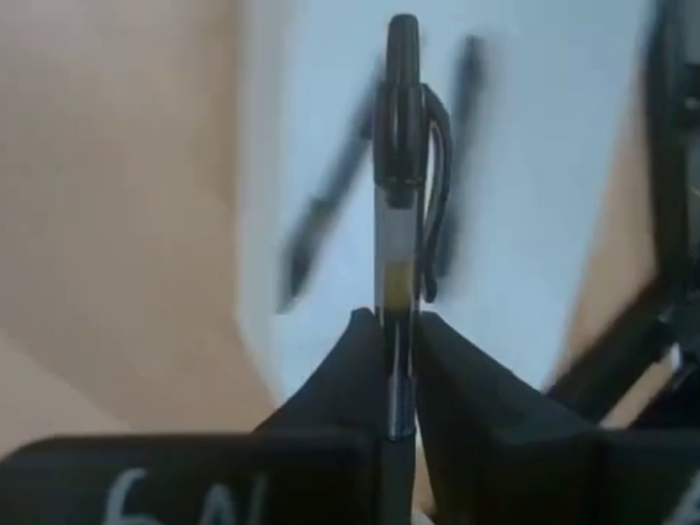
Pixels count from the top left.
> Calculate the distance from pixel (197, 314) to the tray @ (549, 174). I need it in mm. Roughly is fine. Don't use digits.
two hundred thirty-three millimetres
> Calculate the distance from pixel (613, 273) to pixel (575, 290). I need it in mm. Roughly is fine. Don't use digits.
forty-eight millimetres
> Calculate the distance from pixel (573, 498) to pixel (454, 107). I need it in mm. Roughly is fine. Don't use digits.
two hundred thirty-three millimetres
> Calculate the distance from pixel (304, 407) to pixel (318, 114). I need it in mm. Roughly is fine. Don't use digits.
one hundred seventy millimetres
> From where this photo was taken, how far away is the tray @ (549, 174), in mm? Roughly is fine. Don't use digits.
three hundred five millimetres
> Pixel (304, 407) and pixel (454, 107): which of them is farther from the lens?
pixel (454, 107)
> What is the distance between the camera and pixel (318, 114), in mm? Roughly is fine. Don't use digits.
two hundred ten millimetres
